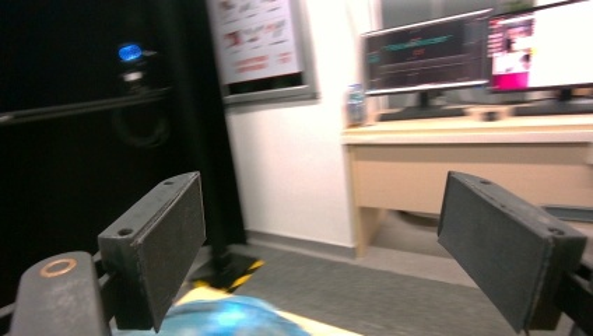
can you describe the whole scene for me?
two dark gripper fingers stick into view in front of an office-like room with a grey floor. on the right there's a light wood desk with screens on it, and a poster hangs on the white wall. the left side is mostly black, with a small blue light glowing there, and something blue and shiny sits at the bottom.
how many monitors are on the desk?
two monitors
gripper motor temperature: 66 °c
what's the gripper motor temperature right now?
66 °c
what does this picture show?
it's a view past two dark gripper fingers into a room with a light wood desk, some monitors and a framed poster on a white wall.
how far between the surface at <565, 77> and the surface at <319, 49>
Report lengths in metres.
1.07 m
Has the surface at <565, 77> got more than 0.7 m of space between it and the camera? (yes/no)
yes
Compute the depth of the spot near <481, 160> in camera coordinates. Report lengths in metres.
1.24 m
